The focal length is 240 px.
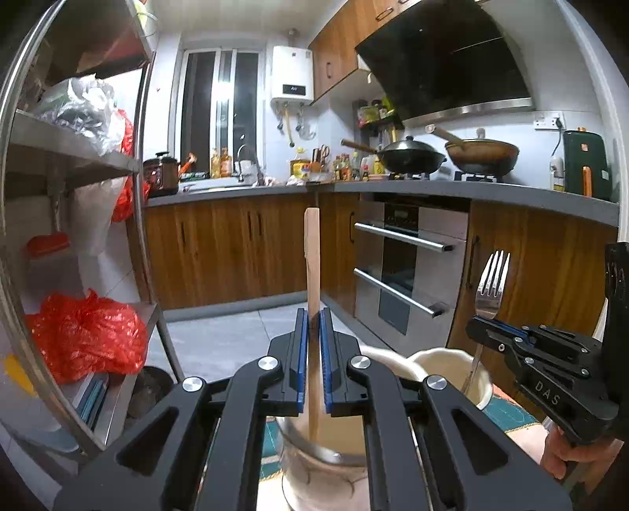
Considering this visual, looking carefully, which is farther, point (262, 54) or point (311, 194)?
point (262, 54)

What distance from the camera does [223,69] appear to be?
5.201 feet

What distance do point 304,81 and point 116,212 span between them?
168.4 cm

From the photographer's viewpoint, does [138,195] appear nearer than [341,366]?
No

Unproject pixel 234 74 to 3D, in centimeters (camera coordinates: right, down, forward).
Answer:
(-69.6, -165.1, 164.3)

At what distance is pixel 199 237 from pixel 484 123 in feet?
5.450

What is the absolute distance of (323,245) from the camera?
149.6 centimetres

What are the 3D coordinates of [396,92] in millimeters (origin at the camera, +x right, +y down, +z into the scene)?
(500, -968, 1117)

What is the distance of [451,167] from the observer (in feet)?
3.548

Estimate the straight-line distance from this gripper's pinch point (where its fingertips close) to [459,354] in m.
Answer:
0.143

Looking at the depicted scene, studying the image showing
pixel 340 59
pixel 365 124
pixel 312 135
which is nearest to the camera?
pixel 340 59

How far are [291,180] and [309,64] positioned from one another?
1.151 meters

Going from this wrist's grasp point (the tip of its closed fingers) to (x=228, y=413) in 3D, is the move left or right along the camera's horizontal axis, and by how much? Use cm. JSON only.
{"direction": "left", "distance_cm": 2.3}

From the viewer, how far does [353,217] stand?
112.2 centimetres

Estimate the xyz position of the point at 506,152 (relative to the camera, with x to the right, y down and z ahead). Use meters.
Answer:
(0.666, -0.361, 0.566)

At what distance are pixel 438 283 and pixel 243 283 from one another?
1.129 meters

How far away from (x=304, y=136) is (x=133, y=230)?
150.3cm

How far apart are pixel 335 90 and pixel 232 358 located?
1852 mm

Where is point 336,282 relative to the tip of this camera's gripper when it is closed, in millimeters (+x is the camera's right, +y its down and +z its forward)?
(144, 104, 1253)

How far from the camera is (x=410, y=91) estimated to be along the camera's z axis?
3.411 feet

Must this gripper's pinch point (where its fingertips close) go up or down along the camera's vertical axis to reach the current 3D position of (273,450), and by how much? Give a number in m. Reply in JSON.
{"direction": "down", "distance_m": 0.158}

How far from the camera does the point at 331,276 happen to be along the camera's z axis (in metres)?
1.441

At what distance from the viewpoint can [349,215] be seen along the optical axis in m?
1.154

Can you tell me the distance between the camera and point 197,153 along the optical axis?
1.730 metres

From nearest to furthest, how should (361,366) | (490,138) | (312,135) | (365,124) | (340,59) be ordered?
(361,366) < (490,138) < (340,59) < (365,124) < (312,135)

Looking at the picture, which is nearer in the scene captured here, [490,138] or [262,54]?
[490,138]

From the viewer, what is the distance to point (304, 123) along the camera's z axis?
1.840 meters
